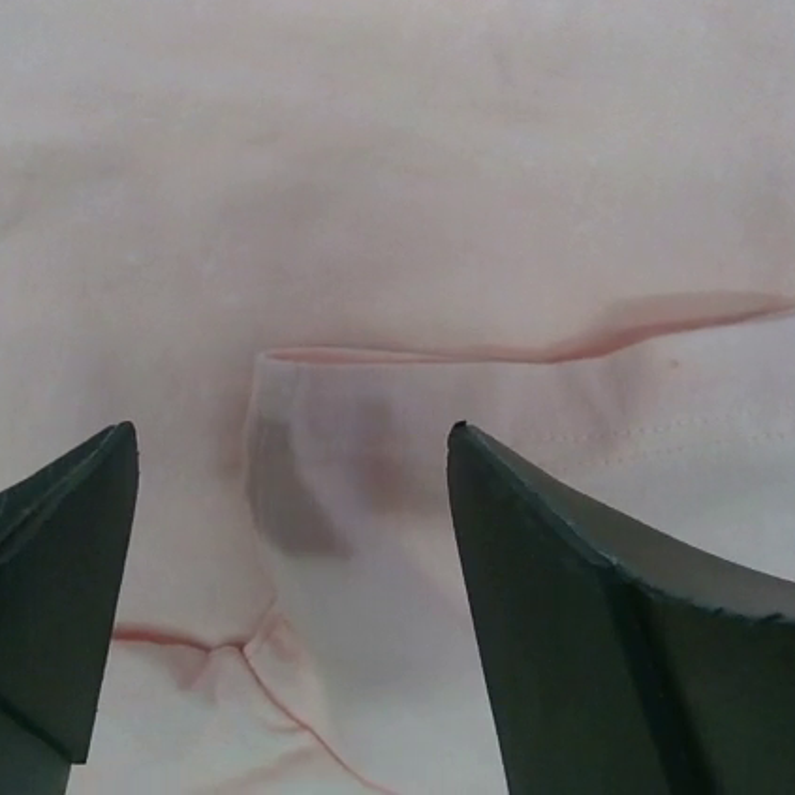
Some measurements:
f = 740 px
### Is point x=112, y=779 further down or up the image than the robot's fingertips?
Down

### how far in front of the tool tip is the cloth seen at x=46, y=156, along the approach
7.0cm

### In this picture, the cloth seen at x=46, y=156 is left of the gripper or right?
Left

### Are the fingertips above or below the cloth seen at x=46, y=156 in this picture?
Below

